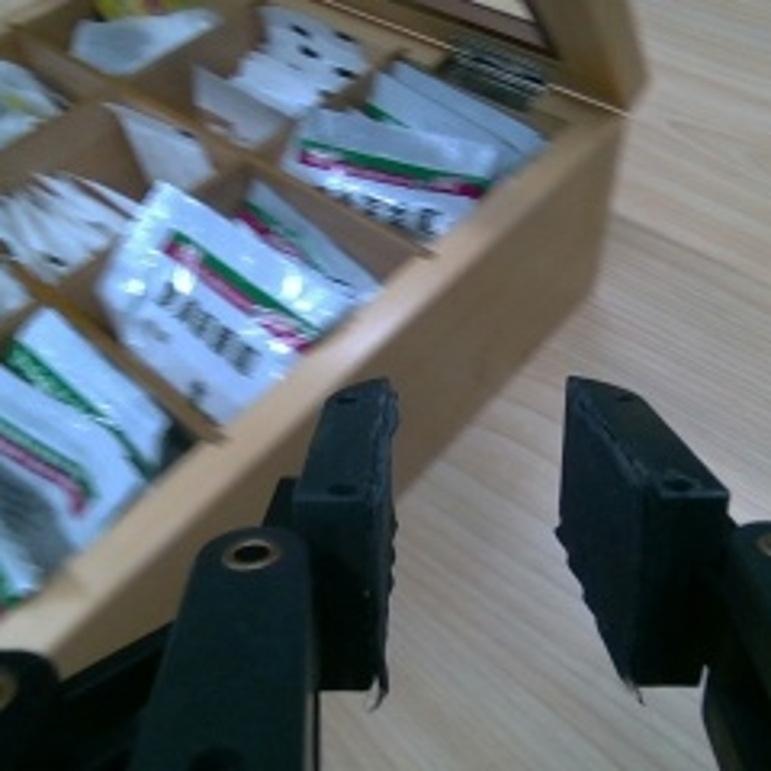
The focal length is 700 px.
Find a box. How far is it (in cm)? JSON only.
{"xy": [483, 287], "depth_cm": 18.9}
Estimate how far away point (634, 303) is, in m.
0.26
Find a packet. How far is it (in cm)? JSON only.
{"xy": [409, 175], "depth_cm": 19.6}
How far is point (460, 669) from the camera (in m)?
0.19
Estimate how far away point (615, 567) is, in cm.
7.9
